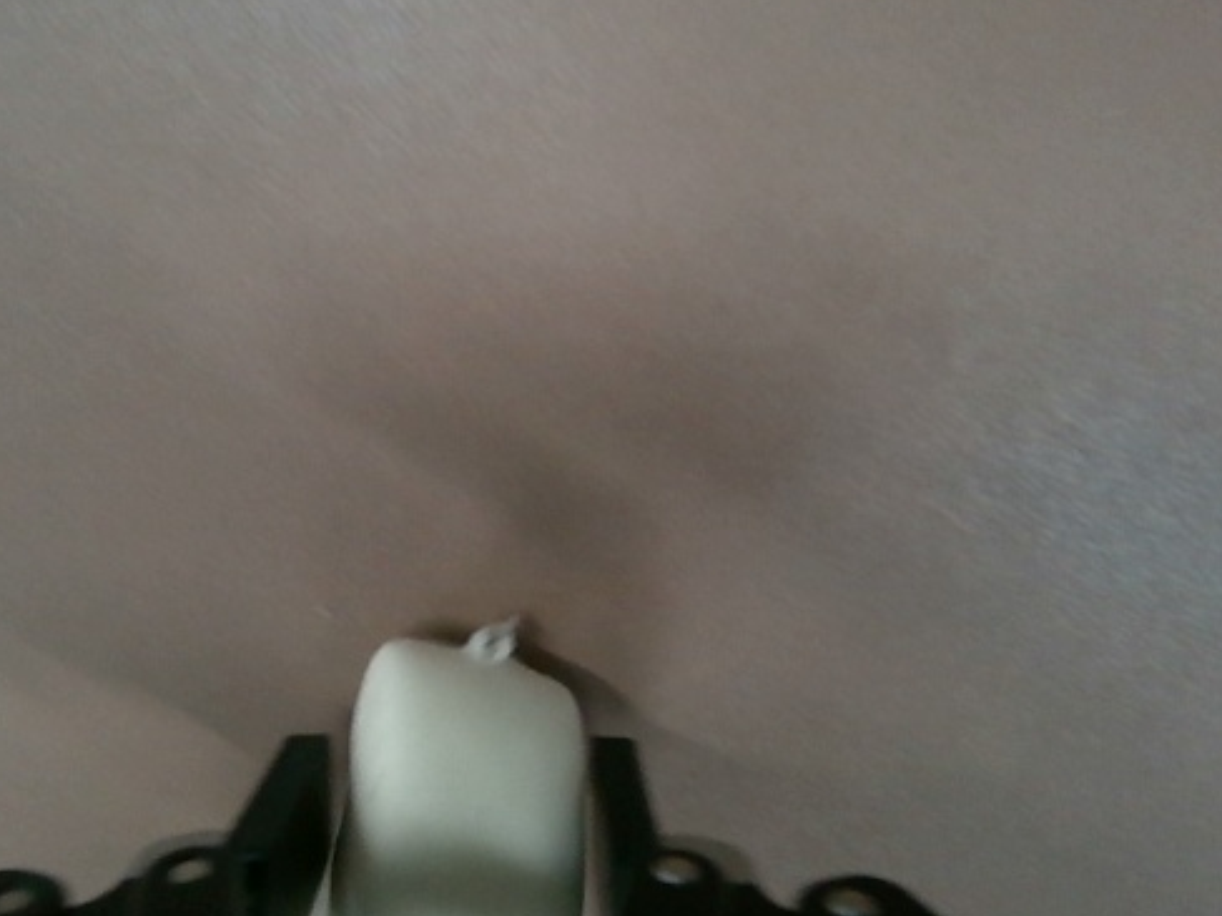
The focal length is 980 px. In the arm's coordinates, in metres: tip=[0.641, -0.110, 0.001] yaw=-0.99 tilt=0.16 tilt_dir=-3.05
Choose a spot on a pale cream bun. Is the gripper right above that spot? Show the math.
Pale cream bun: pixel (460, 852)
Where the gripper would land: (456, 827)
Gap right in the picture ≈ 0.006 m
Gap up in the picture ≈ 0.020 m (measured in the arm's xy plane; from this camera angle, the point appears below the landing spot)
Picture right, in the arm's axes = (cos(yaw), sin(yaw)) = (cos(-0.99), sin(-0.99)) = (0.549, -0.836)
Picture up, in the arm's axes = (-sin(yaw), cos(yaw)) = (0.836, 0.549)
Move = gap right · picture right + gap up · picture up = 0.006 · (0.549, -0.836) + 0.020 · (0.836, 0.549) = (0.020, 0.006) m
Goal = tip + move = (0.641, -0.110) + (0.020, 0.006) = (0.661, -0.104) m
Distance to move = √(0.020² + 0.006²) = 0.021 m
Lined up (within 0.02 m)? 0.021 ≥ 0.02, so no
